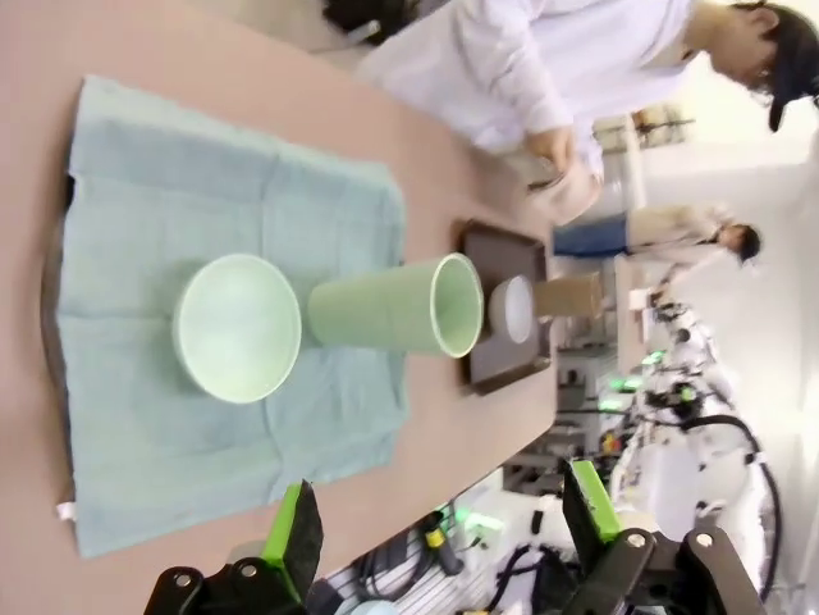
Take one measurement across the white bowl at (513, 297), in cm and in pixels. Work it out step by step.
True size ≈ 10.7 cm
Edge pixels: (511, 278), (511, 341)
Size in pixels = 341 − 278 = 63 px
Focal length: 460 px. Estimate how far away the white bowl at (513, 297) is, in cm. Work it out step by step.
Depth = focal length × true size ÷ size in pixels = 460 × 10.7 ÷ 63 = 78.1 cm
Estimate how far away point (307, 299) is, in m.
0.478
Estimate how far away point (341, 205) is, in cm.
52.0
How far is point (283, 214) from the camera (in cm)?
47.2
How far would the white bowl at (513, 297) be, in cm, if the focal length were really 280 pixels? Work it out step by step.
Depth = focal length × true size ÷ size in pixels = 280 × 10.7 ÷ 63 = 47.6 cm
